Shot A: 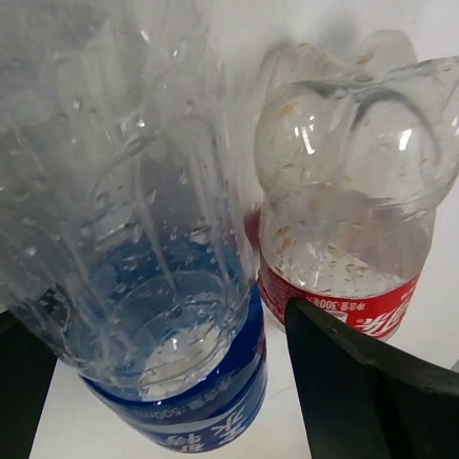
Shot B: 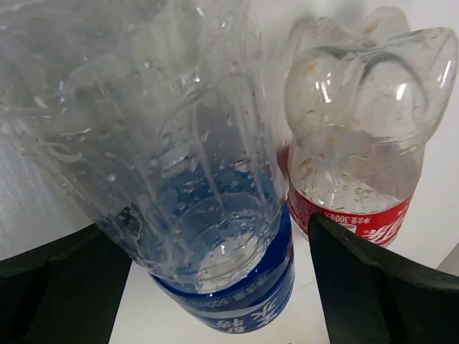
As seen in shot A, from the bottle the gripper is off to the left.
